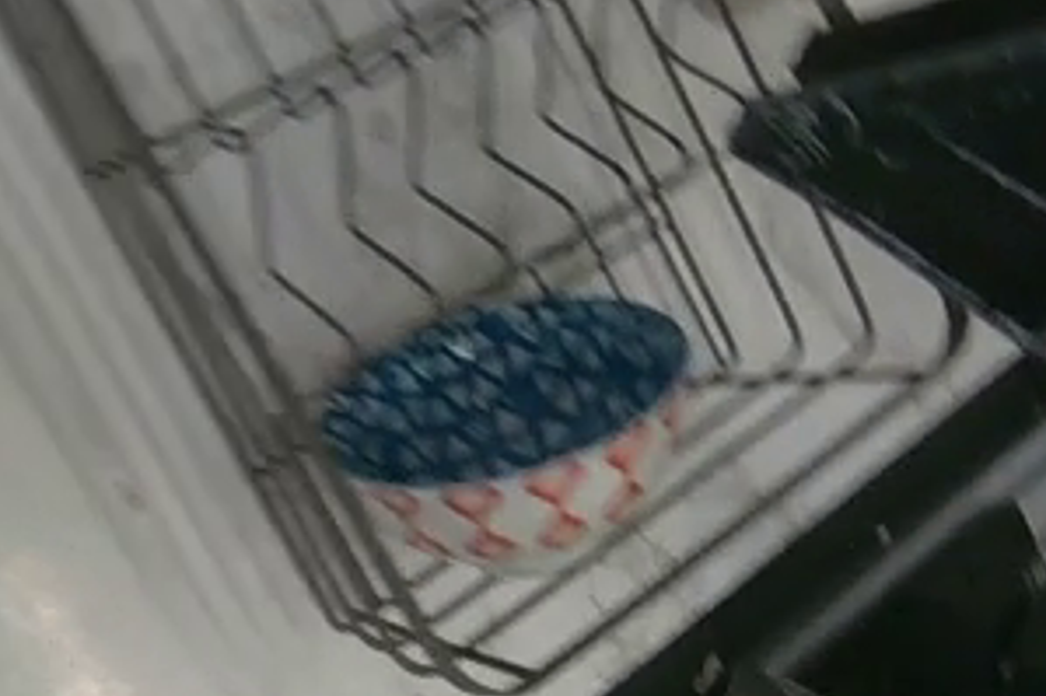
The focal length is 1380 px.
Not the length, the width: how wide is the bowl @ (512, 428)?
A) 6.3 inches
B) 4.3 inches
B
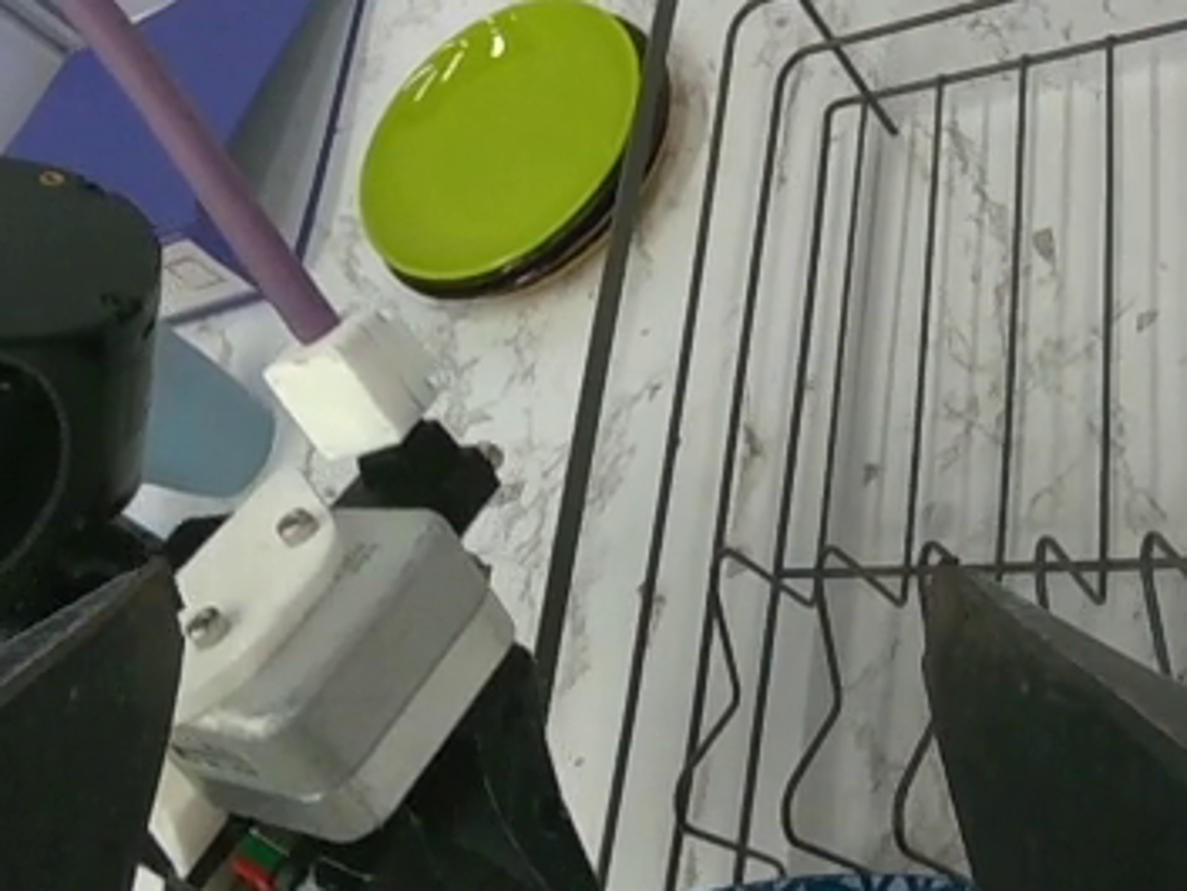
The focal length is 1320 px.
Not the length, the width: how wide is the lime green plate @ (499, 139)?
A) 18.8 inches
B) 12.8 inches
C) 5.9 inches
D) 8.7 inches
C
